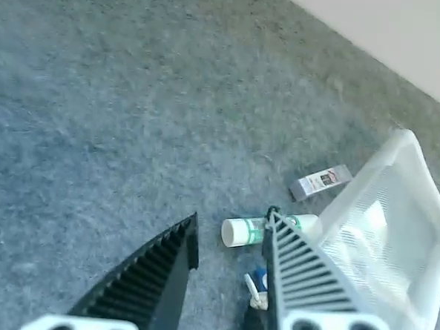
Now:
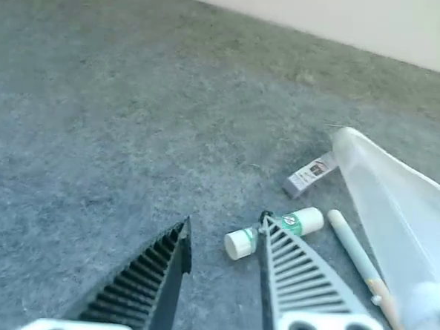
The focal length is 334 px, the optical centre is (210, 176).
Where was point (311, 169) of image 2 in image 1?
[321, 177]
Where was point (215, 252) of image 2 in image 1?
[210, 234]
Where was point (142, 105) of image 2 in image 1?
[168, 62]
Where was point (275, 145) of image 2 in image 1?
[292, 143]
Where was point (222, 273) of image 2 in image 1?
[212, 257]
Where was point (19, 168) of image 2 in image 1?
[25, 92]
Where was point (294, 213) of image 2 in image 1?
[296, 216]
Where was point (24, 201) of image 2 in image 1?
[24, 128]
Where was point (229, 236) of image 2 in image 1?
[229, 222]
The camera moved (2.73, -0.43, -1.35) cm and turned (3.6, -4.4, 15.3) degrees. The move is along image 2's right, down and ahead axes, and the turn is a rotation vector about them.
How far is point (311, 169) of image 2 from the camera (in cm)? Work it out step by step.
In image 1: (321, 177)
Lens distortion: small
Corrected for the turn = (321, 177) rotated by (-3.6, 4.4, -15.3) degrees = (349, 164)
Parallax in x = 349 - 311 = 38 px
Pixels from centre = 349 - 210 = 139 px
Depth = (focal length * move right - pixels from centre * move ahead) / parallax = (334 * 2.73 - 139 * (-1.35)) / 38 = (911.82 - (-187.65)) / 38 = 1099.47 / 38 = 28.9 cm
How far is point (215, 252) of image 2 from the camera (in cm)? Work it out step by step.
In image 1: (210, 234)
Lens distortion: small
Corrected for the turn = (210, 234) rotated by (-3.6, 4.4, -15.3) degrees = (254, 250)
Parallax in x = 254 - 215 = 39 px
Pixels from centre = 254 - 210 = 44 px
Depth = (focal length * move right - pixels from centre * move ahead) / parallax = (334 * 2.73 - 44 * (-1.35)) / 39 = (911.82 - (-59.4)) / 39 = 971.22 / 39 = 24.9 cm
